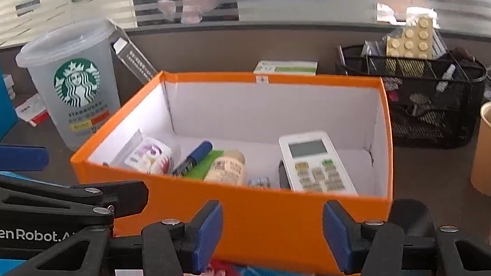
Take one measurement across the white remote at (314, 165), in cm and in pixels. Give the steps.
Actual span ≈ 5.6 cm
Endpoints: (285, 173), (340, 160)
Span in pixels = √((340 − 285)² + (173 − 160)²) = 57 px
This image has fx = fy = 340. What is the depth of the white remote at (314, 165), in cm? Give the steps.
Depth = focal length × actual span ÷ span in pixels = 340 × 5.6 ÷ 57 = 33.4 cm
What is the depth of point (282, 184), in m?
0.38
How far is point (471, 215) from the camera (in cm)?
32.5
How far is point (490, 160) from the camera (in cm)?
32.4
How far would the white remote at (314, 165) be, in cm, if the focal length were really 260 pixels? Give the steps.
Depth = focal length × actual span ÷ span in pixels = 260 × 5.6 ÷ 57 = 25.5 cm
